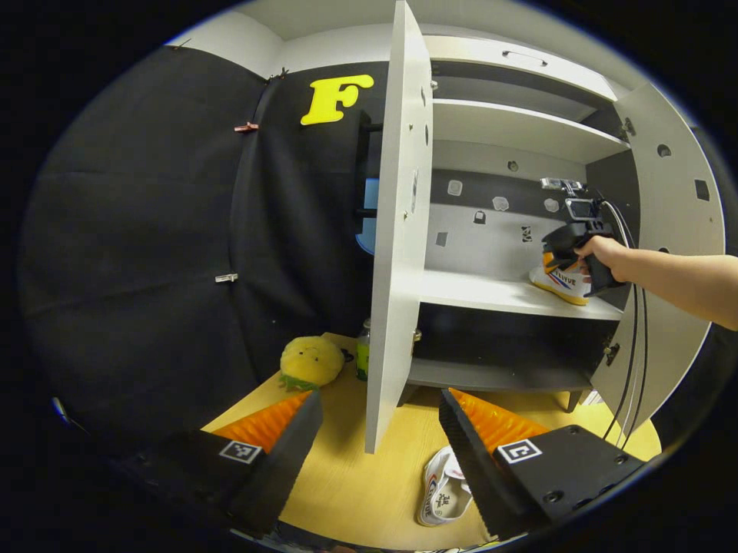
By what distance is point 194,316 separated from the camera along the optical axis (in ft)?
2.301

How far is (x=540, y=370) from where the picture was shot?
0.424 m

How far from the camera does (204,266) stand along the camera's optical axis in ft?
2.412

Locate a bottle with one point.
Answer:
(364, 355)

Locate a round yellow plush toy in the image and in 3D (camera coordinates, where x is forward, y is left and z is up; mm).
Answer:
(310, 362), at (546, 141, -235)

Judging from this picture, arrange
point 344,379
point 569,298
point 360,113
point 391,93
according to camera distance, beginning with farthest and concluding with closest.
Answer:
point 360,113
point 344,379
point 569,298
point 391,93

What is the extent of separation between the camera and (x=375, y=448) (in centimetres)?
24.6

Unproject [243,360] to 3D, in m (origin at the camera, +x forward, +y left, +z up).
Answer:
(0.909, 0.549, -0.412)

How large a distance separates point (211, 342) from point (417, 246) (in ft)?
2.882

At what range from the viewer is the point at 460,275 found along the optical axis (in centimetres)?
60.0

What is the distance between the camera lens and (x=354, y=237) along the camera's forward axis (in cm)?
81.9

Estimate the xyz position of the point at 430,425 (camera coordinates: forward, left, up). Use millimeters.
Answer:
(427, -130, -368)

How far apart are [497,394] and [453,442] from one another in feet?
1.824

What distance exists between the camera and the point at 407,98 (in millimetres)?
159

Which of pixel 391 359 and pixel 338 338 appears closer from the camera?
pixel 391 359

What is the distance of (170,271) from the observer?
1.988 feet

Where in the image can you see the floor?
(370, 490)

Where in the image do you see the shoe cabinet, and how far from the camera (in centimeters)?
(526, 130), 39.2 centimeters

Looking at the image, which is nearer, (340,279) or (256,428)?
(256,428)

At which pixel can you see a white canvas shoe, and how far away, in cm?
(564, 280), 39.4 cm

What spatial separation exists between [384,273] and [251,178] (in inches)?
34.35

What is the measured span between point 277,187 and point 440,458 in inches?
39.34
